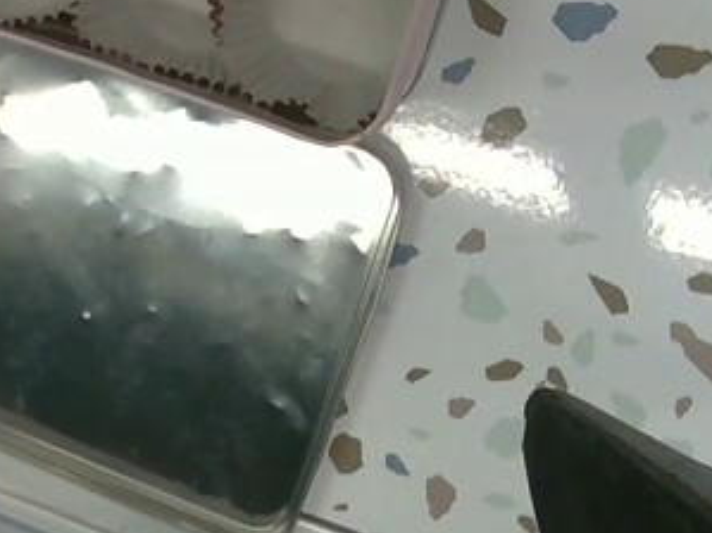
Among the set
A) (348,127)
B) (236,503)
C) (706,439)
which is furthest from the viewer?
(236,503)

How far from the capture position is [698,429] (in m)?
0.347

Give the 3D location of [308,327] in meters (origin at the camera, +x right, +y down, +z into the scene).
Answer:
(-0.019, 0.024, 0.362)

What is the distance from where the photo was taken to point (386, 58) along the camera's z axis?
1.039 feet

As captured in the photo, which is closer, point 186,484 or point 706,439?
point 706,439

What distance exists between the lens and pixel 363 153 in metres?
0.336

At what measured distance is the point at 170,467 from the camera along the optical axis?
0.397 meters

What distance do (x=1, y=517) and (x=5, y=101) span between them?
0.200m

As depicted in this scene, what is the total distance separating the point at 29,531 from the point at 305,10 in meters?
0.275

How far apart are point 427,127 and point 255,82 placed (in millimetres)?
63

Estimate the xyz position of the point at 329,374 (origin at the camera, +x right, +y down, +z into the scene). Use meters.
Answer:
(-0.011, 0.042, 0.366)

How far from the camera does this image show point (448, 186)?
335mm

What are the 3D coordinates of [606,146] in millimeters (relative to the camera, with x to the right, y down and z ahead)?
(82, -39, 320)

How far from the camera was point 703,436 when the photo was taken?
347 millimetres

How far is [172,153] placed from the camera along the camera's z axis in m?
0.351

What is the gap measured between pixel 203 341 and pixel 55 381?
2.92 inches

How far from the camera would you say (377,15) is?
1.027ft

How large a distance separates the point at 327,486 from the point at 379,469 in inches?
0.96

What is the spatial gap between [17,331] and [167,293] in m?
0.075

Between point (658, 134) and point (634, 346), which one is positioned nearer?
point (658, 134)

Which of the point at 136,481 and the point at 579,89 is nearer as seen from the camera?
the point at 579,89

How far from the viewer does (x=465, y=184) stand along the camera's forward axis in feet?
1.094

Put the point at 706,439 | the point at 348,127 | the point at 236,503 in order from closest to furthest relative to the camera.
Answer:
the point at 348,127 → the point at 706,439 → the point at 236,503
